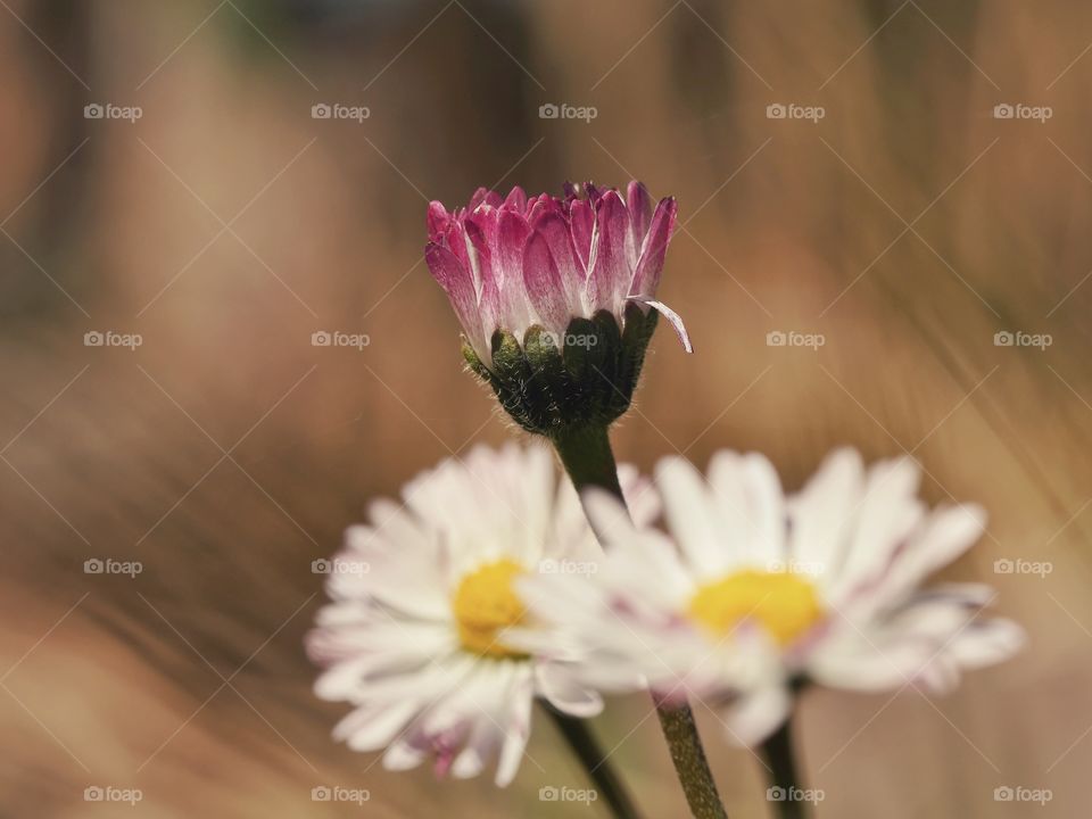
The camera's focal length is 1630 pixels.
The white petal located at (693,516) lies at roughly 8.2cm from the camera.
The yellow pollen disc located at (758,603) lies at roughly 7.4cm from the camera.
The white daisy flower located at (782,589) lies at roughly 7.5cm from the camera.
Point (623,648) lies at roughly 6.8cm from the camera.
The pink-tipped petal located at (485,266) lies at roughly 8.2cm from the camera.
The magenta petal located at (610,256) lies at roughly 8.1cm from the camera.
